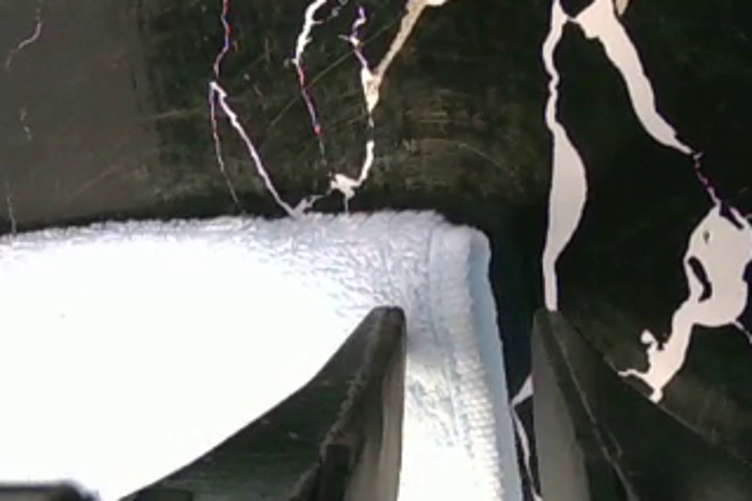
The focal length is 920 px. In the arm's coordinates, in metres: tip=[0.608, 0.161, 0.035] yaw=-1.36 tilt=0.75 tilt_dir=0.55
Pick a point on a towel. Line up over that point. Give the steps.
Towel: pixel (88, 356)
Where the gripper would land: (487, 312)
Error right in the image: about -0.085 m
Error up in the image: about -0.017 m
Image right, in the arm's axes = (cos(yaw), sin(yaw)) = (cos(-1.36), sin(-1.36)) = (0.209, -0.978)
Image up, in the arm's axes = (-sin(yaw), cos(yaw)) = (0.978, 0.209)
Move = error right * image right + error up * image up = -0.085 * (0.209, -0.978) + (-0.017) * (0.978, 0.209) = (-0.034, 0.080) m
Goal = tip + move = (0.608, 0.161) + (-0.034, 0.080) = (0.574, 0.241) m
Distance to move = sqrt((-0.034)^2 + 0.080^2) = 0.087 m
Lined up before the move (within 0.02 m)? 0.087 >= 0.02, so no
